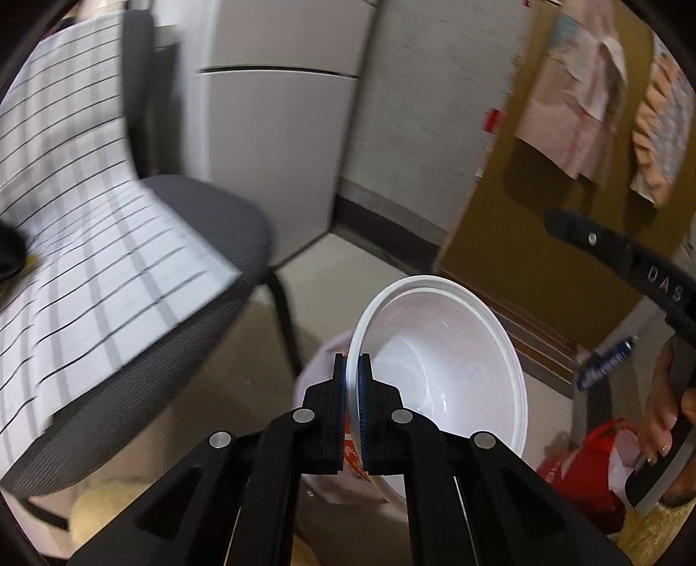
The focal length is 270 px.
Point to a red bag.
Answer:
(582,462)

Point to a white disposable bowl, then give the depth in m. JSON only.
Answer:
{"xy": [451, 361], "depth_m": 0.186}

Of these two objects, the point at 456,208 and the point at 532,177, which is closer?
the point at 532,177

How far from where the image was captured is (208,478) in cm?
5.0

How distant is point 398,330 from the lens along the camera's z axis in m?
0.179

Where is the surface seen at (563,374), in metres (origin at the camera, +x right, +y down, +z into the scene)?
(0.819, 0.300, 0.759)

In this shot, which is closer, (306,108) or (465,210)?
(306,108)

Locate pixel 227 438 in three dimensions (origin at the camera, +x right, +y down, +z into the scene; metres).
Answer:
(-0.036, 0.042, 0.065)

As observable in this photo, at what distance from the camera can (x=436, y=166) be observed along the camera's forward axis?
0.752 meters

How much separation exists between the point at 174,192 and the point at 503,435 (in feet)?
1.298

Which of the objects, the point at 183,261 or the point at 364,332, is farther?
the point at 183,261

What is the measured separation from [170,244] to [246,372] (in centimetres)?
49.9

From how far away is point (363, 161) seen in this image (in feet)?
2.846

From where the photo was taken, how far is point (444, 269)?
35.73 inches

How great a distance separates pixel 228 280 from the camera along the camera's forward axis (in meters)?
0.166

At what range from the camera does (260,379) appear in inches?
23.86

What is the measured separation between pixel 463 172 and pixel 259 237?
0.737m

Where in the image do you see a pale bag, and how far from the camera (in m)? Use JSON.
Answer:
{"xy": [321, 361], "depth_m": 0.354}

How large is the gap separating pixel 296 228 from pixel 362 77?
0.568 meters

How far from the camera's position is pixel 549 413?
0.656 m
